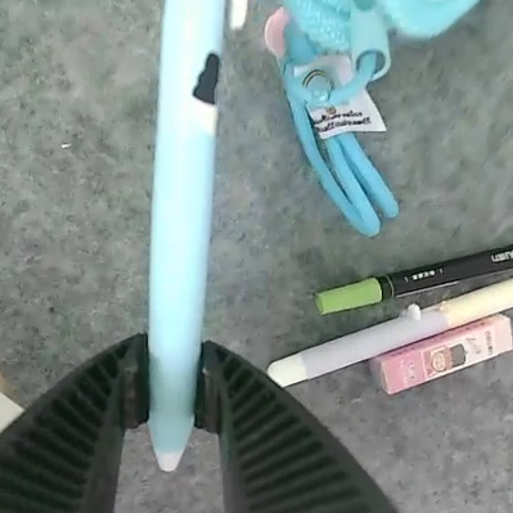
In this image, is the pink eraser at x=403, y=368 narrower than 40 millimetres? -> Yes
